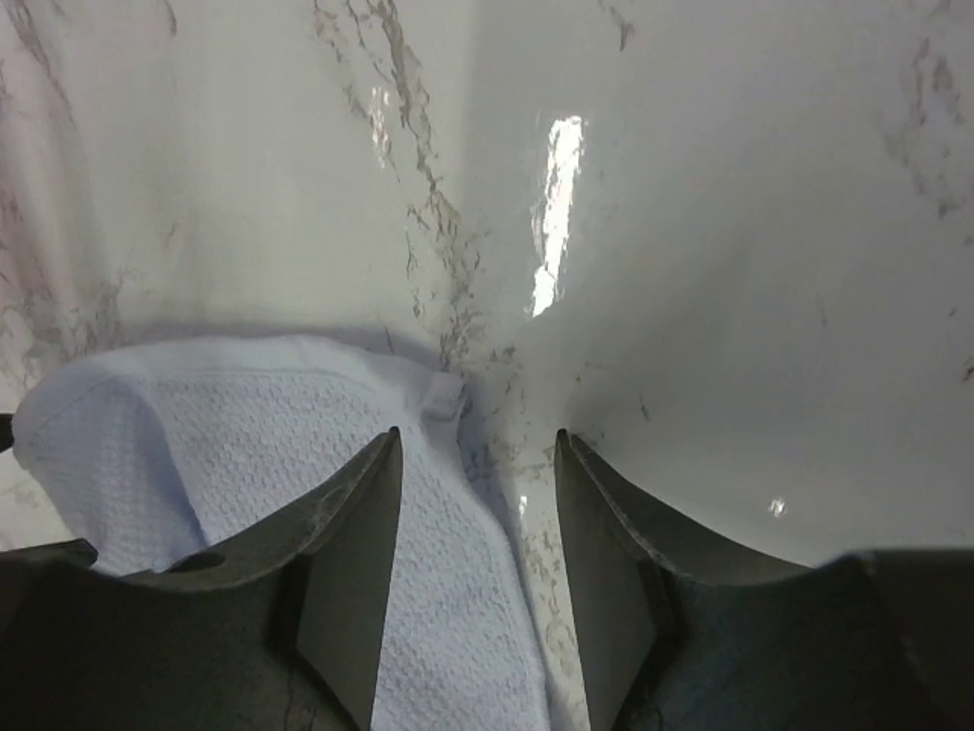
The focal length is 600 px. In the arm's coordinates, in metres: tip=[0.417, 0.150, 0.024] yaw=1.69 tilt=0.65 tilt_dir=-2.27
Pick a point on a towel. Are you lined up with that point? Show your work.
Towel: at (160, 448)
Spot straight below the gripper: (500, 426)
Gap right in the picture: about -0.144 m
Gap up in the picture: about -0.042 m
Picture right, in the arm's axes = (cos(yaw), sin(yaw)) = (cos(1.69), sin(1.69)) = (-0.119, 0.993)
Picture up, in the arm's axes = (-sin(yaw), cos(yaw)) = (-0.993, -0.119)
Move = gap right * picture right + gap up * picture up = -0.144 * (-0.119, 0.993) + (-0.042) * (-0.993, -0.119) = (0.059, -0.138) m
Goal = tip + move = (0.417, 0.150) + (0.059, -0.138) = (0.476, 0.012) m
Length of the move = sqrt(0.059^2 + (-0.138)^2) = 0.150 m
Lined up (within 0.02 m)? 0.150 >= 0.02, so no
